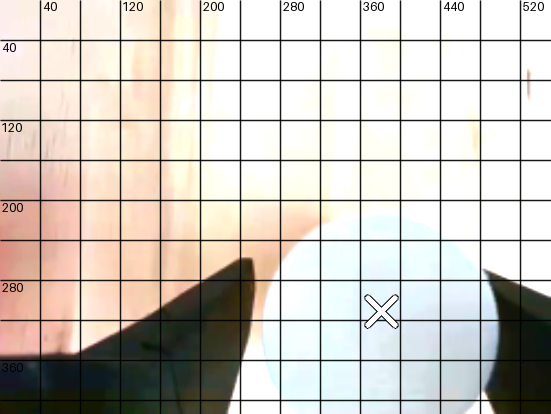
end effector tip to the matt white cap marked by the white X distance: 0.041 m
